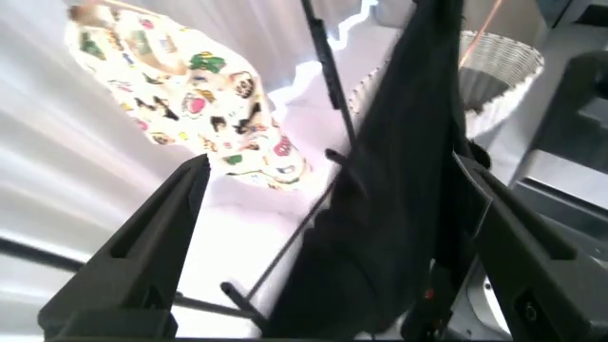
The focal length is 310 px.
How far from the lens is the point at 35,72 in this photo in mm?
878

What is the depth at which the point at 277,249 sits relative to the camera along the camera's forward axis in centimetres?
127.7

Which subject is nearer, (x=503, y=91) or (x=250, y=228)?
(x=503, y=91)

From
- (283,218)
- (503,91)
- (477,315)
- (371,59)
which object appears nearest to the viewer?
(477,315)

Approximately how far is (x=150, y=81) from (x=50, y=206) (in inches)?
34.38

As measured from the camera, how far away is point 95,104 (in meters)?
1.038

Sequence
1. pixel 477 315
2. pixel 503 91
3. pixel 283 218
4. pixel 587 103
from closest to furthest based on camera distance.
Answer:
pixel 477 315 → pixel 587 103 → pixel 503 91 → pixel 283 218

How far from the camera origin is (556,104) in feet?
1.635

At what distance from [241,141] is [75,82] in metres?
0.733

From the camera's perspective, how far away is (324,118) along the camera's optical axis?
1.551 meters

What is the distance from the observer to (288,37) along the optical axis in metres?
1.557

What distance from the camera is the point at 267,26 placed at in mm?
1421

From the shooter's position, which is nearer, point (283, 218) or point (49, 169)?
point (49, 169)

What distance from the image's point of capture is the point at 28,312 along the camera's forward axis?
3.801 feet

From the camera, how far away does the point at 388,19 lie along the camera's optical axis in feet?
5.799

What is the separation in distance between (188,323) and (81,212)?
0.593 metres

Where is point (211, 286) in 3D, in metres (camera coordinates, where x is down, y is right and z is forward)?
(0.469, -0.371, 1.272)

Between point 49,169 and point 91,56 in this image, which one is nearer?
point 91,56

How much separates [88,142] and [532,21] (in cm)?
185.6

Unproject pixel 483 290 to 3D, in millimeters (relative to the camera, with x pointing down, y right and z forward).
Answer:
(151, 233, 395)

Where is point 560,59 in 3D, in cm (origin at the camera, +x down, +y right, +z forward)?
(-48.9, 111.9, 131.9)

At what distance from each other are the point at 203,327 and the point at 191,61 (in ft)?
3.535

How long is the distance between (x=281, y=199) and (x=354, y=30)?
113.7 cm
